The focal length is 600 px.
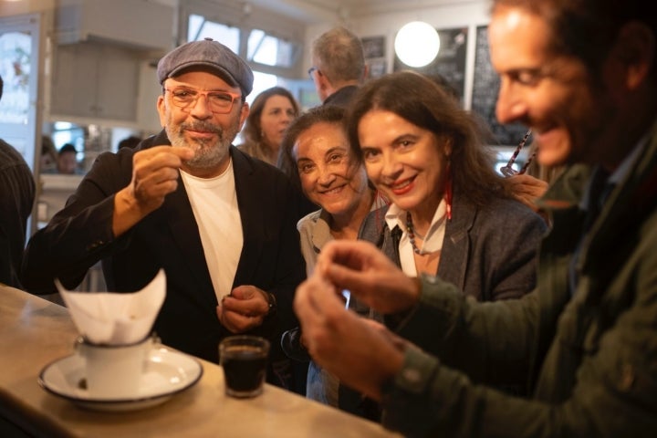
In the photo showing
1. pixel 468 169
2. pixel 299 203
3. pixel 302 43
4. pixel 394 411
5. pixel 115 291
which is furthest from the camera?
pixel 302 43

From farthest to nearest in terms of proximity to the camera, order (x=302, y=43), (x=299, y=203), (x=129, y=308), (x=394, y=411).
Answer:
(x=302, y=43) → (x=299, y=203) → (x=129, y=308) → (x=394, y=411)

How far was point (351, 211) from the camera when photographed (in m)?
2.25

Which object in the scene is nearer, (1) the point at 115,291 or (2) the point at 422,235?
(2) the point at 422,235

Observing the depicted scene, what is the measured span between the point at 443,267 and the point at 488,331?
0.36m

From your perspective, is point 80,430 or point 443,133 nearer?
point 80,430

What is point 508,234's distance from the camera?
145 cm

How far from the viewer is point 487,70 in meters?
7.02

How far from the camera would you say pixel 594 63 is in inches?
34.7

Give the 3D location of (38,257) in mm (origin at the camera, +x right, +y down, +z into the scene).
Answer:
(-868, 116, 1801)

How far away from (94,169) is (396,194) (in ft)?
3.49

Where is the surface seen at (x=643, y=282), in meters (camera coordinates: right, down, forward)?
(0.42, 0.08, 0.80)

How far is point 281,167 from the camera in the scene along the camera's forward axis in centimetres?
259

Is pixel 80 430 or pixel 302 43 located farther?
pixel 302 43

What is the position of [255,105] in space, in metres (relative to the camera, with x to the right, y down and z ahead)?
(-0.50, -0.77, 4.09)

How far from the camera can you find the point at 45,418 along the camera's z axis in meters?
1.09

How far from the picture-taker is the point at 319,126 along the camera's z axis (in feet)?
7.51

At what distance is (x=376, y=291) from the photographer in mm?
1111

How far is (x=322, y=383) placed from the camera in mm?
1927

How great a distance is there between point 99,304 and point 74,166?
5015mm

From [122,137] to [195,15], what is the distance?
1.56m

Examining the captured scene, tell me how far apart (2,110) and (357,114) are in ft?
15.0

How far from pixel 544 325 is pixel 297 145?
1.40 metres
